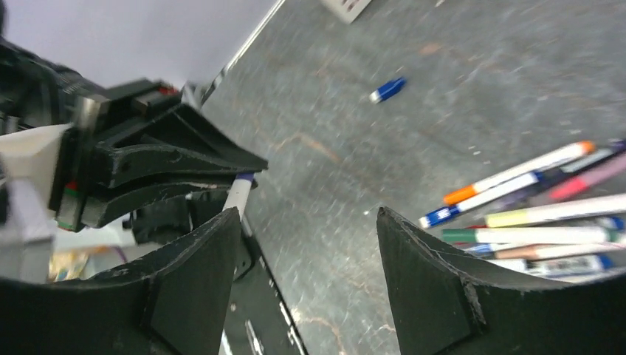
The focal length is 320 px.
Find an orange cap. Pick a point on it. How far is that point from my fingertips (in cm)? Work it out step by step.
Where the fingertips would meet: at (307, 214), depth ~ 15.0 cm
Orange cap: at (457, 196), depth ~ 30.9 cm
Forward = object depth - fingertip depth = 30.9 - 15.0 = 15.9 cm
Right of the fingertips ~ 14.3 cm
Down from the fingertips ~ 0.1 cm
Straight-line distance = sqrt(forward**2 + right**2 + down**2) = sqrt(15.9**2 + 14.3**2 + 0.1**2) = 21.4 cm
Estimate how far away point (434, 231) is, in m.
0.323
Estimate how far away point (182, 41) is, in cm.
57.8
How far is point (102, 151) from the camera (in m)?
0.155
